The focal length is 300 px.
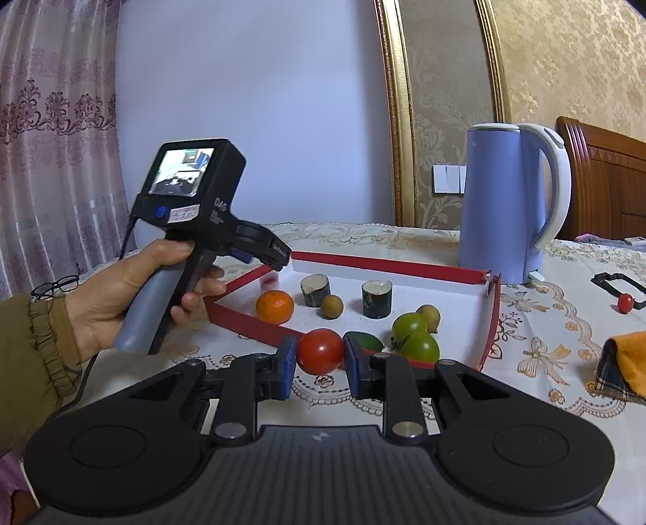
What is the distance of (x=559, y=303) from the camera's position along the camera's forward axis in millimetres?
310

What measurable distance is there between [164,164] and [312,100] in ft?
3.024

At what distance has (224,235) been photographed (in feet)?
0.746

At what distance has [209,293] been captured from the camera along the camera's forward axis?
0.831 feet

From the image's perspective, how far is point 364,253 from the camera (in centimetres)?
55.6

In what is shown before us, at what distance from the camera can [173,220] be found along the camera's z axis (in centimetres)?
19.2

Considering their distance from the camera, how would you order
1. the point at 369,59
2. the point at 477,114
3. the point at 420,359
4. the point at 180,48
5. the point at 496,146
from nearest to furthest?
the point at 420,359 → the point at 496,146 → the point at 477,114 → the point at 369,59 → the point at 180,48

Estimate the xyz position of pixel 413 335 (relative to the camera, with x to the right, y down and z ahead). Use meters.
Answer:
(0.083, 0.058, 0.253)

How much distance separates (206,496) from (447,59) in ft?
3.583

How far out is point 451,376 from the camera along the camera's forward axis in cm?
7.8

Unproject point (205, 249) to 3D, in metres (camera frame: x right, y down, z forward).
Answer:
(-0.090, -0.016, 0.229)

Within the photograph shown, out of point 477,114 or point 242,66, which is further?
point 242,66

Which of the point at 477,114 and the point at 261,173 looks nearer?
the point at 477,114

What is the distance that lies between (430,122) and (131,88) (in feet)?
4.334

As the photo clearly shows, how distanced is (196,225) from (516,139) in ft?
1.323

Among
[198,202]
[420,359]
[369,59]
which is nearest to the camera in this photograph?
[198,202]

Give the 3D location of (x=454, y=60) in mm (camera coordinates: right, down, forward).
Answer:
(439, -676, 731)

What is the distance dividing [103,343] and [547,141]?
51.6 centimetres

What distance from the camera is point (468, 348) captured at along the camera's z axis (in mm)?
264

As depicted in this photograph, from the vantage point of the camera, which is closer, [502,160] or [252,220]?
[502,160]

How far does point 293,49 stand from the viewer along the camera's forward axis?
89.5cm

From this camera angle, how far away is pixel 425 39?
0.728 m

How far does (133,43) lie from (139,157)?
624mm
